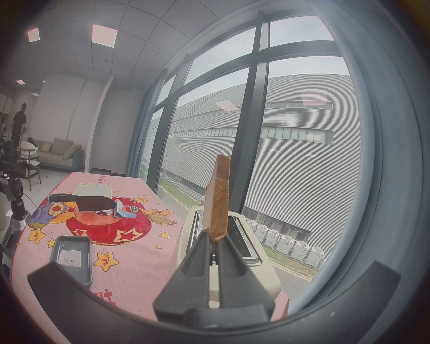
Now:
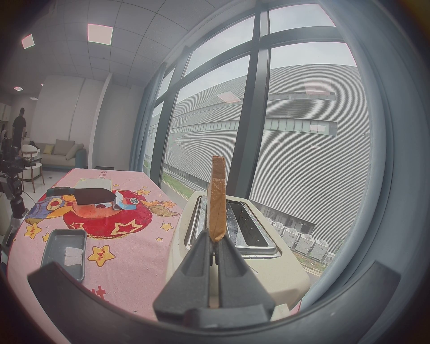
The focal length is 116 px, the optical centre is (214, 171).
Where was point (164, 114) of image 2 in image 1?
[163, 119]
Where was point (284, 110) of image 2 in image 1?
[281, 119]
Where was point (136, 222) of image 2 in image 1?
[137, 230]
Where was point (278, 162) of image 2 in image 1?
[274, 170]
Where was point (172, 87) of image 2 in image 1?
[172, 94]
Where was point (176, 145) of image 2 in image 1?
[175, 151]
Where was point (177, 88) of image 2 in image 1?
[177, 95]
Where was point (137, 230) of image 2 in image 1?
[138, 238]
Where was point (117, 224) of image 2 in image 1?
[118, 232]
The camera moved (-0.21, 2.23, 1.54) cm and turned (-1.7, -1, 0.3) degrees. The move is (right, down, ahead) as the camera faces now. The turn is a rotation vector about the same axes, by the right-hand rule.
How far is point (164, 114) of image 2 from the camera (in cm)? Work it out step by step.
Match in image 1: (163, 119)
Lens distortion: too large to triangulate
Depth: about 163.2 cm
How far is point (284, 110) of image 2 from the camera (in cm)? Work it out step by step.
Match in image 1: (281, 119)
Lens distortion: too large to triangulate
Depth: about 51.0 cm
